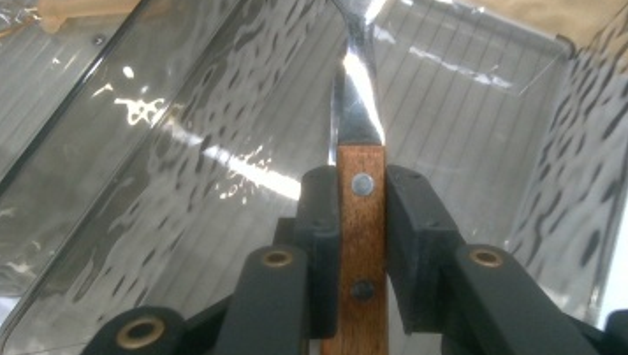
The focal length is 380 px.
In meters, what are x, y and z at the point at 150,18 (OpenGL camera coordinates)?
(-0.065, 0.063, -0.152)

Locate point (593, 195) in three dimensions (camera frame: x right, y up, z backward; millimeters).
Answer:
(102, -7, -136)

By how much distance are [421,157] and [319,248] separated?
14.8cm

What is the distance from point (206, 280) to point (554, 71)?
227mm

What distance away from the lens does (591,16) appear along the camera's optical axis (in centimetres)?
20.1

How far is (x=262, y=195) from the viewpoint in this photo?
0.20 meters

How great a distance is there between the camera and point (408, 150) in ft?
0.68

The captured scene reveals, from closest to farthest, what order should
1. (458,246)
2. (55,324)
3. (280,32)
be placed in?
(458,246) → (55,324) → (280,32)

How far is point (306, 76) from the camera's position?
221 mm

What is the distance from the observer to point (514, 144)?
0.21 m

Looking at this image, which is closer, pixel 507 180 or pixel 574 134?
pixel 574 134

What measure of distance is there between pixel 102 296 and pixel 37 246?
0.03m

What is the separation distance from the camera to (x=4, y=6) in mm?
234

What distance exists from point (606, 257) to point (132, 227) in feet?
0.54

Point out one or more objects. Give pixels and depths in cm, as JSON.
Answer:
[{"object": "metal utensil", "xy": [359, 109], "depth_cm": 8.9}]

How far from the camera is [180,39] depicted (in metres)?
0.18

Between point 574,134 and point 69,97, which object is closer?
point 69,97

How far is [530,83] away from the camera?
21.7 centimetres
